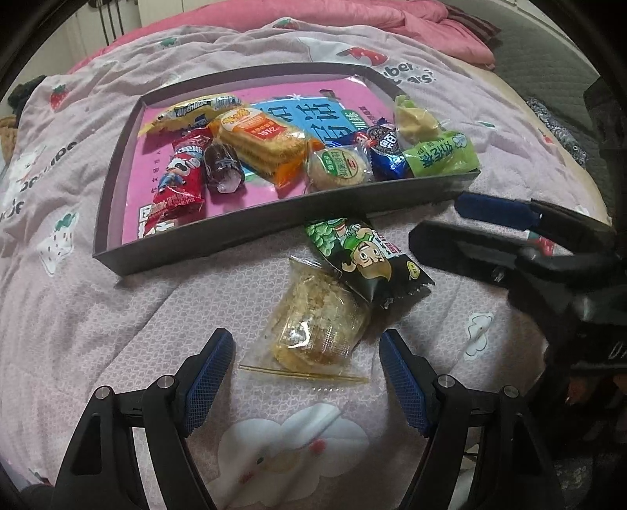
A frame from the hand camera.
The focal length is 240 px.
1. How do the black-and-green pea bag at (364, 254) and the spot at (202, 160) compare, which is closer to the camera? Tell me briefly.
The black-and-green pea bag at (364, 254) sits closer.
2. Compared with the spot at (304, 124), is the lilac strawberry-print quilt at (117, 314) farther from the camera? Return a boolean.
false
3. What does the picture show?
A gripper reaches toward wrapped snacks on a printed bed cover, with more snacks in a shallow dark-rimmed tray behind them.
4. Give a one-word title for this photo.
Snacks
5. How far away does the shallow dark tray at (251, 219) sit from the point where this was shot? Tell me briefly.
Around 12.9 centimetres.
